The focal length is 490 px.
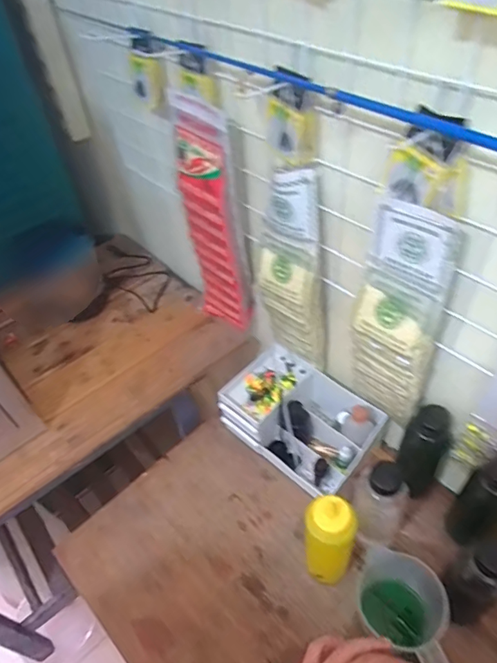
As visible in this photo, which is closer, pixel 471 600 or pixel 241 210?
pixel 471 600

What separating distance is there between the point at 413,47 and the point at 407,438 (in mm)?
473

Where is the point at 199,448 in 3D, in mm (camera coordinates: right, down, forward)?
(-83, 196, 821)

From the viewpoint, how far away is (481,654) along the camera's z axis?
0.614 metres

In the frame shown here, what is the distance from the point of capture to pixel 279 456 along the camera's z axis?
2.609 ft

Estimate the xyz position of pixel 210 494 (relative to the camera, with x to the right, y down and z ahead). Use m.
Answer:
(-0.060, 0.259, 0.778)

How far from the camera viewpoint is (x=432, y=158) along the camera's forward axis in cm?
42.8

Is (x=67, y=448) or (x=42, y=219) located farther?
(x=42, y=219)

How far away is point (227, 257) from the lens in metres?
0.772

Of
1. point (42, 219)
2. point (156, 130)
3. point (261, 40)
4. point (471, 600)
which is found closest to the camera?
point (261, 40)

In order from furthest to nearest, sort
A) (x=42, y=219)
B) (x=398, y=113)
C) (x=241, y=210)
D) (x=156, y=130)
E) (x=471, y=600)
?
1. (x=42, y=219)
2. (x=156, y=130)
3. (x=241, y=210)
4. (x=471, y=600)
5. (x=398, y=113)

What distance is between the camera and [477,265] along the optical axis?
0.491 m

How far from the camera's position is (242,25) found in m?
0.534

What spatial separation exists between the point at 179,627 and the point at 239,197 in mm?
592

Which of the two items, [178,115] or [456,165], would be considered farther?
[178,115]

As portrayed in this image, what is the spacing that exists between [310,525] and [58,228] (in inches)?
32.47

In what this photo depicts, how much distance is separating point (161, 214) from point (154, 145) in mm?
163

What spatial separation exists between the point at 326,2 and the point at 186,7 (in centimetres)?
21.9

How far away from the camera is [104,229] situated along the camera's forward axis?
1.098 meters

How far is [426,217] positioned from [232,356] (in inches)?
18.84

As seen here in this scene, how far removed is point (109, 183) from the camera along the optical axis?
1024mm

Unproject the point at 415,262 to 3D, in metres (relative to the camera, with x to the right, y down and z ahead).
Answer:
(0.175, -0.073, 0.512)

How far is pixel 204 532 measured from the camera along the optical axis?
74.5 centimetres
